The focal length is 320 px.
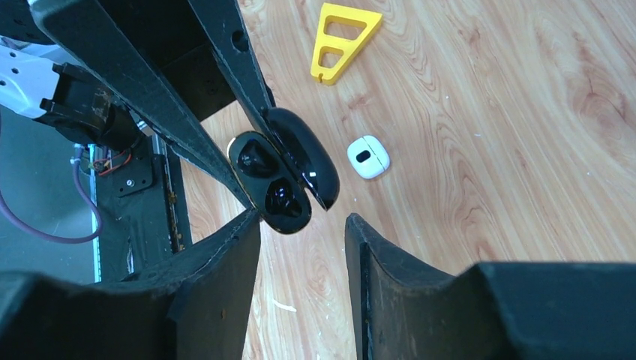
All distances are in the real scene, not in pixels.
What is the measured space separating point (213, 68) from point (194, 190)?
0.334m

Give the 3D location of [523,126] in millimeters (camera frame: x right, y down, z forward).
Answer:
(259, -64, 397)

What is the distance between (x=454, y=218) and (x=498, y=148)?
104 millimetres

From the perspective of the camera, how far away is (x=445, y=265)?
37.6 cm

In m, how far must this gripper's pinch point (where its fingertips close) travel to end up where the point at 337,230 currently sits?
0.272

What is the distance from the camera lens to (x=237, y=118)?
0.493 m

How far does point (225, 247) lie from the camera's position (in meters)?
0.098

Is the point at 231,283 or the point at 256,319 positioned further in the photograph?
the point at 256,319

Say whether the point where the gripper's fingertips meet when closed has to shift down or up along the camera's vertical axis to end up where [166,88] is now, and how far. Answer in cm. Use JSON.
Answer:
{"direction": "up", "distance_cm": 5.7}

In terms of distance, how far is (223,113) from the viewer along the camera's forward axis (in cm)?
50.1

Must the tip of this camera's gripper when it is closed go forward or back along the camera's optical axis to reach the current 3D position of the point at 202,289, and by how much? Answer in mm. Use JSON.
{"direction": "back", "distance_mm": 79}

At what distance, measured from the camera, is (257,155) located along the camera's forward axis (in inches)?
5.69

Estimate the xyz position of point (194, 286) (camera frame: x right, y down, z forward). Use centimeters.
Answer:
(-2.5, 2.2, 6.7)

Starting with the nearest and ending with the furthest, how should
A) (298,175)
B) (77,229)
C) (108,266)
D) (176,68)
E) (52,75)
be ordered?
1. (298,175)
2. (176,68)
3. (52,75)
4. (108,266)
5. (77,229)

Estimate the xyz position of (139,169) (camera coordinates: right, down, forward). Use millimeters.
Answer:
(-273, -13, 497)

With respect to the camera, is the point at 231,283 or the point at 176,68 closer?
the point at 231,283

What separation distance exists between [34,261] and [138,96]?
0.547 metres

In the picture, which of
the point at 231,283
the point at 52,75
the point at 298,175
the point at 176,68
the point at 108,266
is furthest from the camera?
the point at 108,266

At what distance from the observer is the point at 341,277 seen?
398mm

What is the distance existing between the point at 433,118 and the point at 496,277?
16.76 inches

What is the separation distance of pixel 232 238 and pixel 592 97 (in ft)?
1.563

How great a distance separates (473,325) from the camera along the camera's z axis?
36 mm

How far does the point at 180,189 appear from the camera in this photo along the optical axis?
0.489 metres

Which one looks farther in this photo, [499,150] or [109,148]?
[109,148]

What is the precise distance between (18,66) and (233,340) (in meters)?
0.430

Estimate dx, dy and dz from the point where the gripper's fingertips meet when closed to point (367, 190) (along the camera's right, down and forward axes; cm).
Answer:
(7.4, -0.1, 27.1)

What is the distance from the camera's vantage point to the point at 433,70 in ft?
1.455
